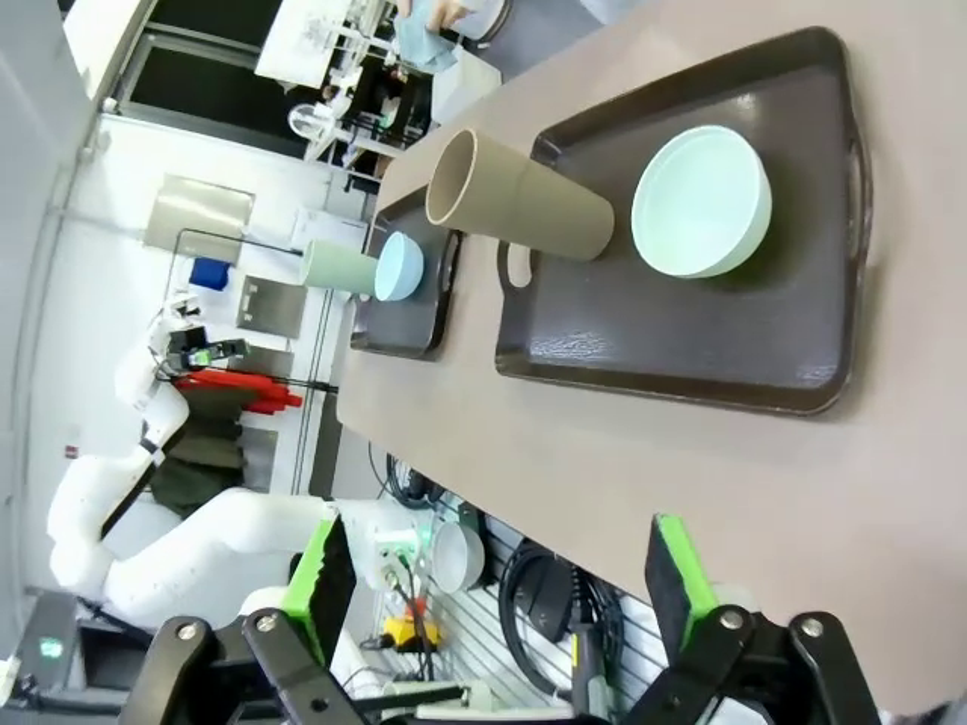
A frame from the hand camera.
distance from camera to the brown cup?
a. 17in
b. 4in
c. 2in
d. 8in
a.
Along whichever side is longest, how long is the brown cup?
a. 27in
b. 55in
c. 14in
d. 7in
d.
